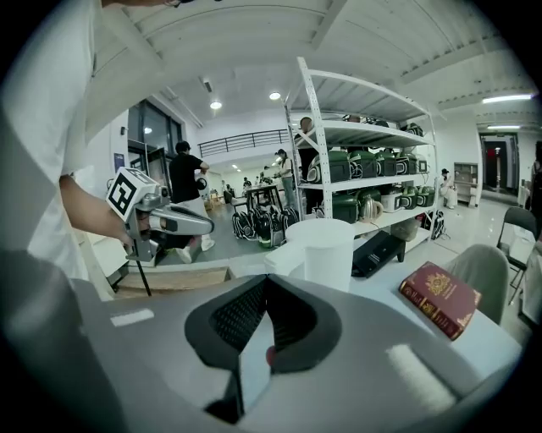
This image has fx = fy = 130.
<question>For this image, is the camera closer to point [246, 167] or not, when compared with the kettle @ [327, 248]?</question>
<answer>No.</answer>
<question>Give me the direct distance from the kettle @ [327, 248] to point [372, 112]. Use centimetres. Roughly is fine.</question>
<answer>204 cm.</answer>
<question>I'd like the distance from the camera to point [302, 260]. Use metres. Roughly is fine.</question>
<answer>0.19 m.</answer>
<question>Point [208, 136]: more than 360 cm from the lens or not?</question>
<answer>Yes.</answer>
